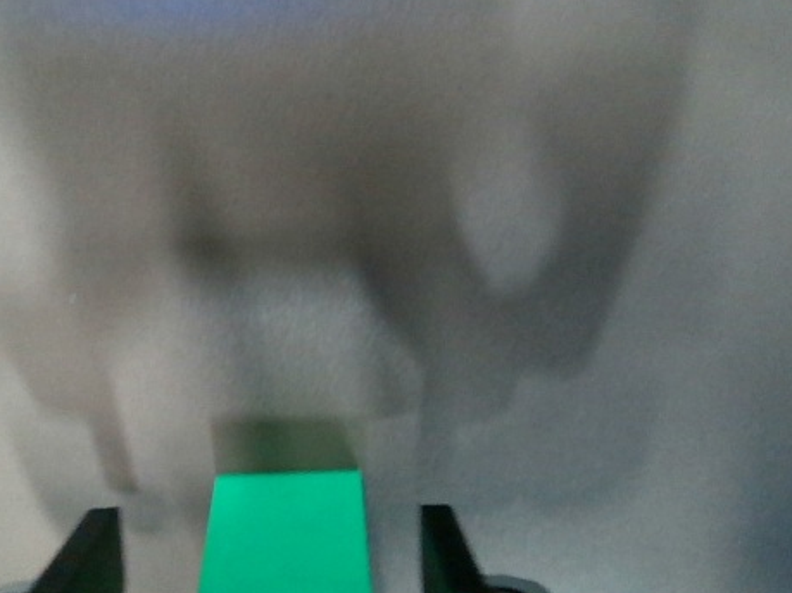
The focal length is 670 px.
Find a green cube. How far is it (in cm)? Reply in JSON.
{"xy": [285, 581], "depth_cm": 12.8}
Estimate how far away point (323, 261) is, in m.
0.132
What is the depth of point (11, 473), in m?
0.165
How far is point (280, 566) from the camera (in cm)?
13.2
